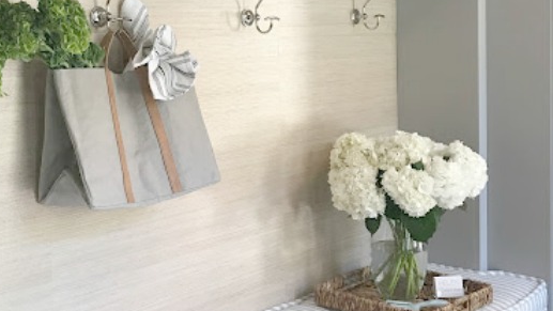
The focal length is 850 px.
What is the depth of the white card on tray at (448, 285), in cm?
228.1
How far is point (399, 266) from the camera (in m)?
2.25
